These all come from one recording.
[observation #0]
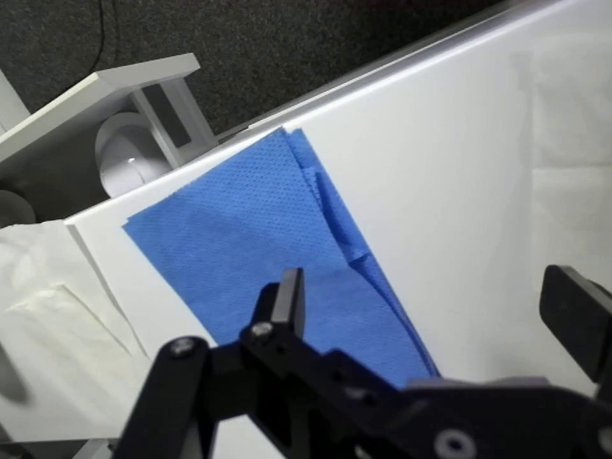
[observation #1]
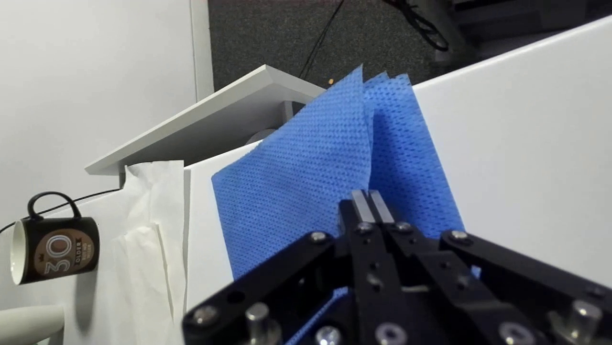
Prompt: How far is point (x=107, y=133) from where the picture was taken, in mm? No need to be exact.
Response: 1394 millimetres

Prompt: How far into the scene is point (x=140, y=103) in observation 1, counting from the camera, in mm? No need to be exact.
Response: 1531 millimetres

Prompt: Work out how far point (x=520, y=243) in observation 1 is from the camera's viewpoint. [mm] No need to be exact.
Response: 162 millimetres

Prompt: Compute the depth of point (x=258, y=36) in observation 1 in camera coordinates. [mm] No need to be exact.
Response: 1648 millimetres

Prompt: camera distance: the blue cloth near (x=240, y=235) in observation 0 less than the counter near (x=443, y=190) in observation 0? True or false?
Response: False

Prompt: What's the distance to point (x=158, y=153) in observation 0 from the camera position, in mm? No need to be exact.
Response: 577 millimetres

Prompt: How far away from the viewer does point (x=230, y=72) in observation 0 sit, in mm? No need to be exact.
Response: 1286 millimetres

